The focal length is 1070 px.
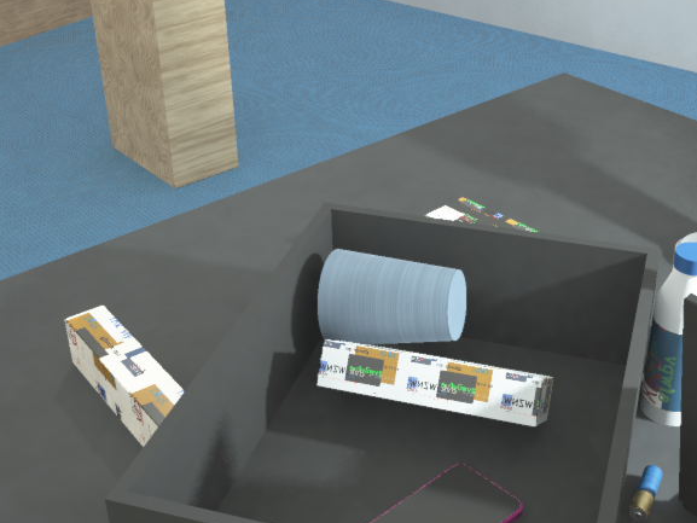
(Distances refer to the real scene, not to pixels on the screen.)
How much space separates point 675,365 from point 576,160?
0.504 meters

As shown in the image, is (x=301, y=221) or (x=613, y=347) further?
(x=301, y=221)

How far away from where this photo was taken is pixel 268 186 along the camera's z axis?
127.3 centimetres

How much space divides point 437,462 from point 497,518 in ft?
0.267

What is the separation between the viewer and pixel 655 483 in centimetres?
81.2

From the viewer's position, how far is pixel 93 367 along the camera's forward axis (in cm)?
92.8

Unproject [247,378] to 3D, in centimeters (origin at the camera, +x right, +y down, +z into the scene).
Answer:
(-7.9, 9.1, 83.2)

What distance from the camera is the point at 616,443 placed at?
0.691 m

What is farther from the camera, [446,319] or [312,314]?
[312,314]

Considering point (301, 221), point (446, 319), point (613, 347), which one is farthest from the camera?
point (301, 221)

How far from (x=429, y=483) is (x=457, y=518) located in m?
0.041

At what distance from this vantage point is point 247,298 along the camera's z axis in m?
1.067

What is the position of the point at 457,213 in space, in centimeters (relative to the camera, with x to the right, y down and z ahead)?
(10.7, -4.8, 105.3)

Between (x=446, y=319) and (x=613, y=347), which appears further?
(x=613, y=347)

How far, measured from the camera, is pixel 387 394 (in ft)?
2.760

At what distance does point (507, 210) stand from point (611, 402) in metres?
0.350

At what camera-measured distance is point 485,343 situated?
987 millimetres

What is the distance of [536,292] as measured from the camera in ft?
3.103

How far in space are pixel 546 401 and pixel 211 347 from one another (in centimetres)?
31.8

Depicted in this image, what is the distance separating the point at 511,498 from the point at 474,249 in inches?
9.24

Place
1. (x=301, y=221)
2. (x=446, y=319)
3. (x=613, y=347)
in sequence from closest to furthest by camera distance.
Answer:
(x=446, y=319) → (x=613, y=347) → (x=301, y=221)

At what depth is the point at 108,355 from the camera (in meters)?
0.907

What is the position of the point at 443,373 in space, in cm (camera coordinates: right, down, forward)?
(7.4, 8.7, 83.1)
